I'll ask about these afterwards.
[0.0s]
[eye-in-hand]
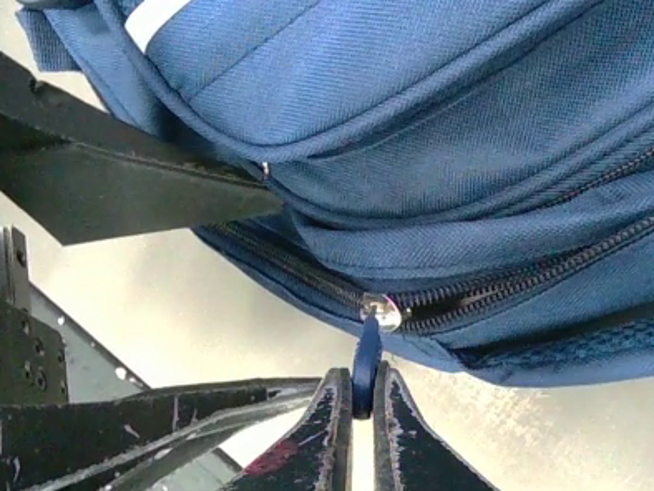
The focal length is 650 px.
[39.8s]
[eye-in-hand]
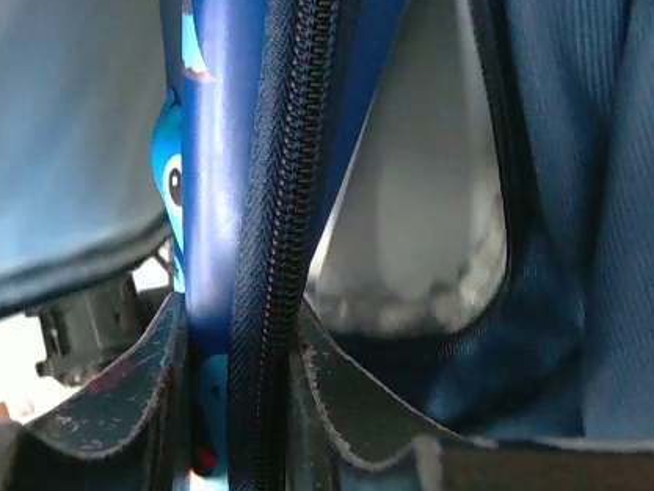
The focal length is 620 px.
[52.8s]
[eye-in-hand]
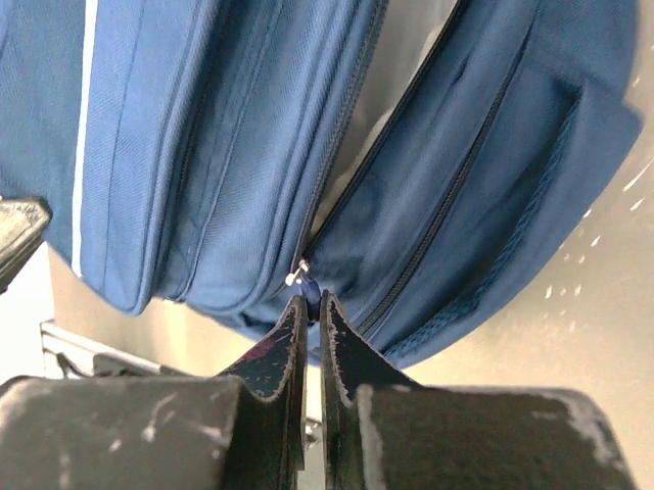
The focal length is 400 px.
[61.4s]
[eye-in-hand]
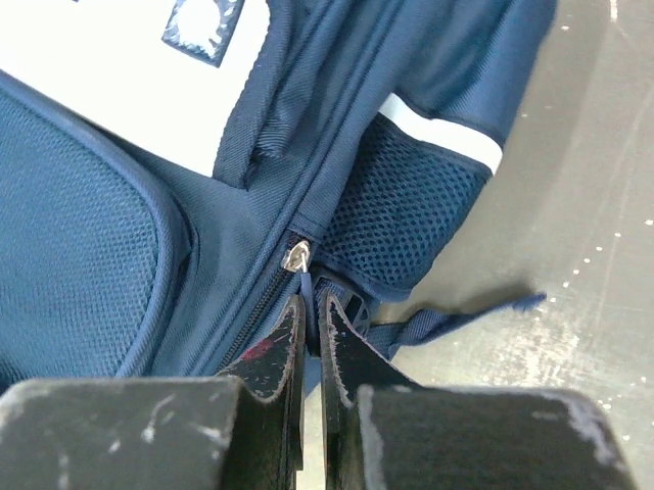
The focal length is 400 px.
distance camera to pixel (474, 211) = 23.4 cm
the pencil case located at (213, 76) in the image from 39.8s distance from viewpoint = 9.2 cm
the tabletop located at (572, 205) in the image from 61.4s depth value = 22.1 cm
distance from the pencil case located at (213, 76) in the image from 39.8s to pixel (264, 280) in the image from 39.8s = 3.4 cm
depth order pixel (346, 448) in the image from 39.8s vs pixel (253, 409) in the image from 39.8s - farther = pixel (253, 409) in the image from 39.8s
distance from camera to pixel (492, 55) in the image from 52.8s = 15.7 cm
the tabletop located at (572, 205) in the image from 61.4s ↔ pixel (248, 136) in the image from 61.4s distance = 18.5 cm
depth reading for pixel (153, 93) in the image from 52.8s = 13.1 cm
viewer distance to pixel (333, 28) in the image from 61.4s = 13.4 cm
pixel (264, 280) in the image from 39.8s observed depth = 10.2 cm
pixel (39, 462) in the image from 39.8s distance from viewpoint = 3.9 cm
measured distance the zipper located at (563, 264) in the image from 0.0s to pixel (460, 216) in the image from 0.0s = 3.1 cm
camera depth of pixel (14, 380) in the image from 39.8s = 43.8 cm
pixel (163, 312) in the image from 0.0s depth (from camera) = 30.5 cm
